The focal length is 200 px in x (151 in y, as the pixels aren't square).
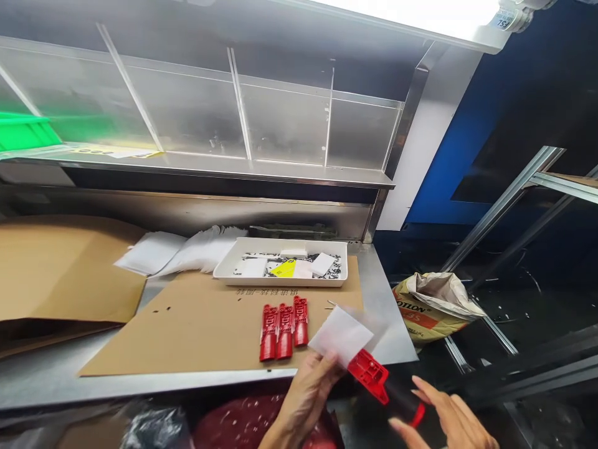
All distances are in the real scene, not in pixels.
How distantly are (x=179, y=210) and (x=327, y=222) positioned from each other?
1.722 ft

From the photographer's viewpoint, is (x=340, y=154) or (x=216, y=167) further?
(x=216, y=167)

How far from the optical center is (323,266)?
70.0 centimetres

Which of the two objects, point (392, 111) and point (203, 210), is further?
point (203, 210)

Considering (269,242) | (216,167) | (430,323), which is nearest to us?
(216,167)

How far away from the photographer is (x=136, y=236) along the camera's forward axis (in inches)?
34.59

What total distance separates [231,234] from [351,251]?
45.6 centimetres

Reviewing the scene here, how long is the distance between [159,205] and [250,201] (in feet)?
0.930

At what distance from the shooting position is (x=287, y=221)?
2.663ft

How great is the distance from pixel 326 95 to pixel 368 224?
1.867ft

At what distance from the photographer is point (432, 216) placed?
80.5 centimetres

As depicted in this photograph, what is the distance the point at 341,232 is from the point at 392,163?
44.6cm

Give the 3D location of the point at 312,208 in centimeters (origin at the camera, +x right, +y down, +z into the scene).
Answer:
(5.5, -8.2, 79.3)

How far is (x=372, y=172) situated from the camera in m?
0.622

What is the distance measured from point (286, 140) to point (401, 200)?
47.1 cm

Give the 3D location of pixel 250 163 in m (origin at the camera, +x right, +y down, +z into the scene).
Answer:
(-0.131, -0.240, 0.665)

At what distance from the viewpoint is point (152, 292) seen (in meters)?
0.722

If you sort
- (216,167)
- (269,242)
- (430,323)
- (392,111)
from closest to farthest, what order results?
(392,111) < (216,167) < (269,242) < (430,323)

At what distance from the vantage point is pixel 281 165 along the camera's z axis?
645 mm

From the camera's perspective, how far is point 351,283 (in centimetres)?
65.6

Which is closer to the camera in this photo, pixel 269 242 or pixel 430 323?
pixel 269 242

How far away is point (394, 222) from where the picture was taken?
2.630 ft

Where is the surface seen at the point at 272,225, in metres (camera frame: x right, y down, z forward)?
(-0.091, 0.004, 0.844)
